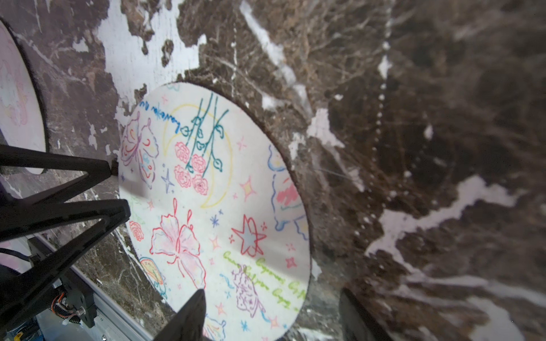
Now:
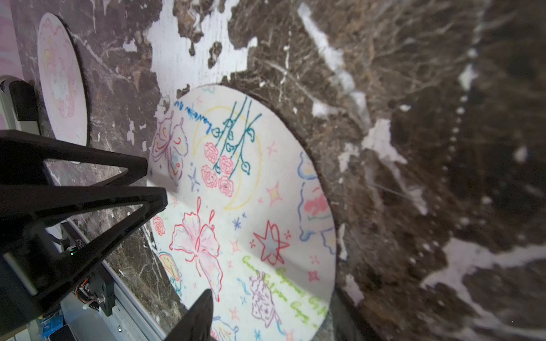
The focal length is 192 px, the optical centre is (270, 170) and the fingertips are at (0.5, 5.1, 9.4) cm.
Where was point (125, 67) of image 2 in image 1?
[78, 68]
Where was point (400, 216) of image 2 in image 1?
[344, 194]
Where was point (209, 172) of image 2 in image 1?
[182, 172]
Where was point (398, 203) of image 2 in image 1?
[341, 184]
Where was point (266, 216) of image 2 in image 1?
[242, 211]
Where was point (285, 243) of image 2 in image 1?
[262, 235]
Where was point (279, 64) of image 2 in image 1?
[228, 61]
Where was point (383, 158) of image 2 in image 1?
[325, 144]
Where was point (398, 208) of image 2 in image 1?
[341, 188]
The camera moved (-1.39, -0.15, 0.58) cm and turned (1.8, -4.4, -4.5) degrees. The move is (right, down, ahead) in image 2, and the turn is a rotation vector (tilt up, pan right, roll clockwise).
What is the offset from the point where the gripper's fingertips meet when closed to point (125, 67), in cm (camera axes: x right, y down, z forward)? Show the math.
Match in image 1: (78, 68)
Lens distortion: small
Without the rotation = (78, 68) rotated by (-1.8, 4.4, 4.5) degrees = (116, 69)
Parallax in x = 116 - 125 = -9 px, too small to triangulate
Depth ≈ 16.7 cm
Right of the camera ≈ -12.7 cm
Down from the camera ≈ -8.4 cm
From the fingertips = (right, down, depth) - fingertips = (-12.7, -8.4, 16.7) - (0.5, 5.1, 9.4) = (-13.2, -13.5, 7.3) cm
Would closing now pinch that exact spot? no
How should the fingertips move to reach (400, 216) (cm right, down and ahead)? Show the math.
Match in image 1: (344, 194)
Lens distortion: small
Without the rotation = (344, 194) rotated by (-1.8, 4.4, 4.5) degrees = (359, 208)
Parallax in x = 359 - 400 = -41 px
Pixels from centre = 359 - 270 = 89 px
Depth = (focal length · move right - pixels from centre · move ahead) / parallax = (192 · (-1.39) - 89 · 0.58) / (-41) = (-266.88 - 51.62) / (-41) = -318.5 / (-41) = 7.8 cm
Right of the camera ≈ 5.3 cm
Down from the camera ≈ 1.7 cm
From the fingertips = (right, down, depth) - fingertips = (5.3, 1.7, 7.8) - (0.5, 5.1, 9.4) = (4.8, -3.4, -1.6) cm
Would closing now pinch that exact spot? no
